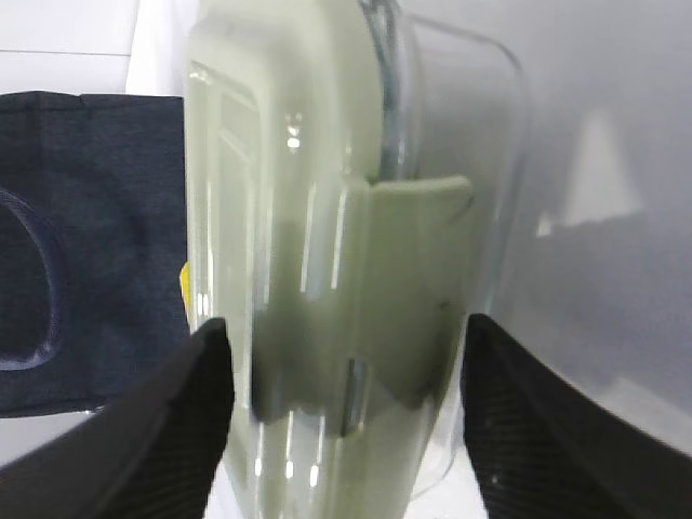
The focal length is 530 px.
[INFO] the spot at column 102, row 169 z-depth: 40 centimetres
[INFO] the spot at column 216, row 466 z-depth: 11 centimetres
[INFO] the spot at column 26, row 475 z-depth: 6 centimetres
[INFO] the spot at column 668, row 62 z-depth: 9 centimetres
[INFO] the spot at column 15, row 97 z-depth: 39 centimetres
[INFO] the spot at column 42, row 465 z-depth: 7 centimetres
